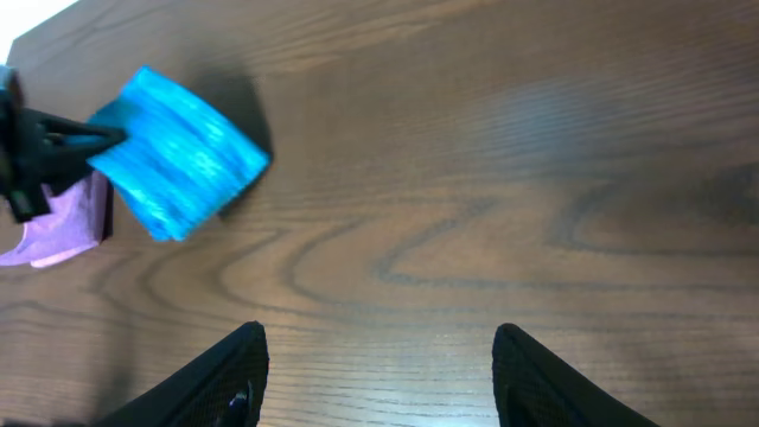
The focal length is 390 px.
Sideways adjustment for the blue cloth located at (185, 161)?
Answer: 7 inches to the left
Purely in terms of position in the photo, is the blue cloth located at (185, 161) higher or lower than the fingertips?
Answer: higher
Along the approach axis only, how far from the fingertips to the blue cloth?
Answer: around 11 inches
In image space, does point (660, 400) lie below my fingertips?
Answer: yes
